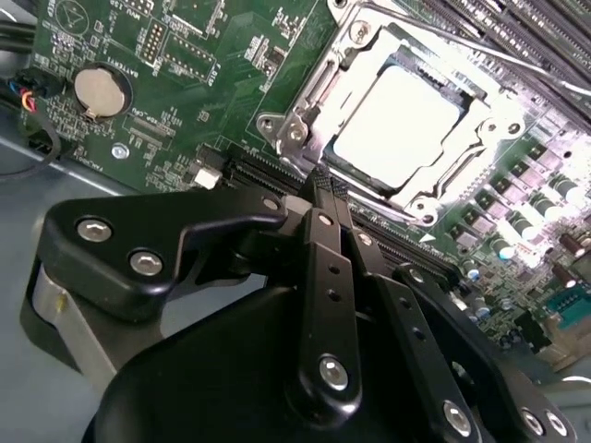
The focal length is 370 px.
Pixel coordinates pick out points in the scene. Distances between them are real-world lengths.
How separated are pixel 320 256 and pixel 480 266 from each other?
14.5 centimetres

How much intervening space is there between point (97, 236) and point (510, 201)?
0.581ft

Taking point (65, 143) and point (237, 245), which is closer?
point (237, 245)

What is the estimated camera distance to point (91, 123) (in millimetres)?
160

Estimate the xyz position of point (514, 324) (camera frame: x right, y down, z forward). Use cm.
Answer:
(14.0, 6.6, 22.9)

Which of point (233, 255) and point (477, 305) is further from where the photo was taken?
point (477, 305)

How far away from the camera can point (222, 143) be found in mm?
167

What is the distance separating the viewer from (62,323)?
0.073 m

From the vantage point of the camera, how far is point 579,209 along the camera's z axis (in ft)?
0.601

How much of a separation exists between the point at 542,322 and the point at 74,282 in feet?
0.821

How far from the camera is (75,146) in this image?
16.7 cm

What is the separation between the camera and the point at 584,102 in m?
0.152

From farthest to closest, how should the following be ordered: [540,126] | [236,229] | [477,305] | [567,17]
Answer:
1. [477,305]
2. [540,126]
3. [567,17]
4. [236,229]

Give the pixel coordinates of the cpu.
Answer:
[398, 130]

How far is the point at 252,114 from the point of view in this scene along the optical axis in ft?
0.523

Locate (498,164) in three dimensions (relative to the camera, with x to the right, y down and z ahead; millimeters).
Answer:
(96, -26, 171)

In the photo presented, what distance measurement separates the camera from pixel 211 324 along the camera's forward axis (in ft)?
0.230

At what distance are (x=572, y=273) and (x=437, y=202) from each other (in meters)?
0.099
